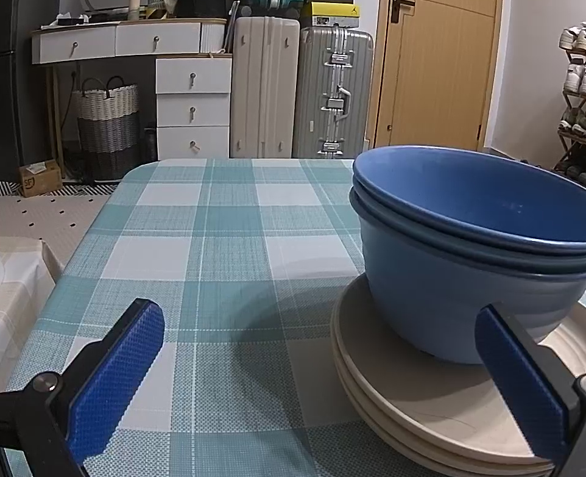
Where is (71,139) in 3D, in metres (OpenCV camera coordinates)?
(-1.551, -0.631, 2.202)

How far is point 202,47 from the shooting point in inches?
72.79

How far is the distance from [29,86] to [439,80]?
10.043 ft

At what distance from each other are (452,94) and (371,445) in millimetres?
3201

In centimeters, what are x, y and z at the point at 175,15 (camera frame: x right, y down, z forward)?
(-72.6, -129.1, 185.1)

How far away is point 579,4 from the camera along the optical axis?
1.707 metres

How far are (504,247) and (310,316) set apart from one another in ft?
0.693

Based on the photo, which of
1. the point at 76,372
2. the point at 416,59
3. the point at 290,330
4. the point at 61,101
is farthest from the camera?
the point at 416,59

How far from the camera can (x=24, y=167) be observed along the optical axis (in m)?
1.811

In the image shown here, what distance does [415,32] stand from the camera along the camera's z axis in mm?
2514

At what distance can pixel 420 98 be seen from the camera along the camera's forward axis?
2.793 metres

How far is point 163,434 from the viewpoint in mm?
217

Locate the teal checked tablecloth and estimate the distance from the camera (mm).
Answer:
[218, 251], 434 mm

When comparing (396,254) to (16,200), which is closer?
(396,254)

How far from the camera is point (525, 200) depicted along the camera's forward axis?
0.297 m

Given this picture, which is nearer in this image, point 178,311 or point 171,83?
point 178,311

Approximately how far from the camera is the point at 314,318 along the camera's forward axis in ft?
1.111

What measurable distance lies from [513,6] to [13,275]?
379.8cm
